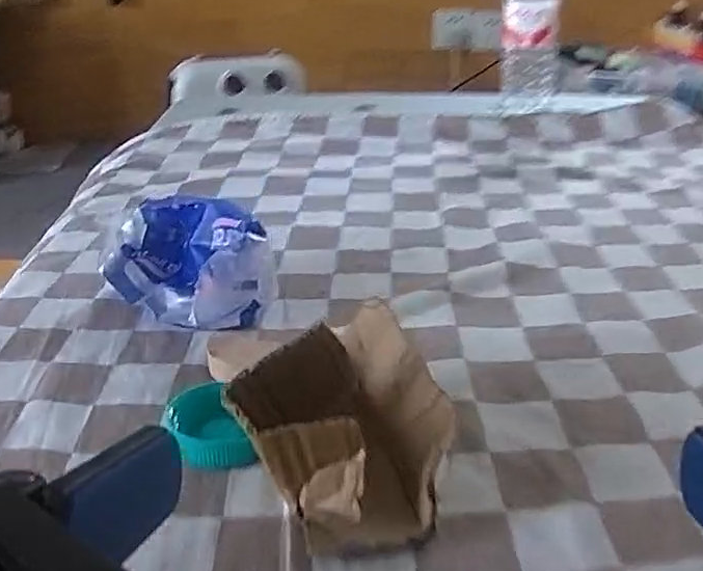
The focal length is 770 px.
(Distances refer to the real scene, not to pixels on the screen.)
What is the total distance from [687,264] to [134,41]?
137.5 cm

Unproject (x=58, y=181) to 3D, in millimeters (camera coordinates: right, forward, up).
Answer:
(-567, 1409, 193)

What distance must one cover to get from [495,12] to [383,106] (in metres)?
0.776

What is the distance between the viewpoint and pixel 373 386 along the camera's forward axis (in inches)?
13.27

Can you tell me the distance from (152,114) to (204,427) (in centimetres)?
141.4

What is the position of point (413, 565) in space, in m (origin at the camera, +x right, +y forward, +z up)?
(0.021, 0.271, -0.103)

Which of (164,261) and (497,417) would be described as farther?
(164,261)

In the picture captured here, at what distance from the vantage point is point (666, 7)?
1.559m

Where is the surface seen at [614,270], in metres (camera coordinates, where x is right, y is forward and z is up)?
(0.178, 0.505, 0.009)

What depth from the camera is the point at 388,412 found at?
1.082ft

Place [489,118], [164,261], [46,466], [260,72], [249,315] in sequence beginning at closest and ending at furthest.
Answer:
1. [46,466]
2. [249,315]
3. [164,261]
4. [489,118]
5. [260,72]

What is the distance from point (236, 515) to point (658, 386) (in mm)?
218

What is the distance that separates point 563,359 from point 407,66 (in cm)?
131.1

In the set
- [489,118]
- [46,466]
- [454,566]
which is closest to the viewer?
[454,566]

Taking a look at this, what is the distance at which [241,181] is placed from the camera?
2.263 feet

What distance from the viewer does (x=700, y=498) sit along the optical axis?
11.6cm

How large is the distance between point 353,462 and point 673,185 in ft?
1.679

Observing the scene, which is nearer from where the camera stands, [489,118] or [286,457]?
[286,457]

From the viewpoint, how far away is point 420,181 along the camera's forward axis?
2.230ft

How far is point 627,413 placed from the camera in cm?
35.2

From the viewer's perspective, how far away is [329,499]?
28.9 centimetres

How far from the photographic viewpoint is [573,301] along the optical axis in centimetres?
46.6

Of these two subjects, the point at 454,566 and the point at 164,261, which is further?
the point at 164,261
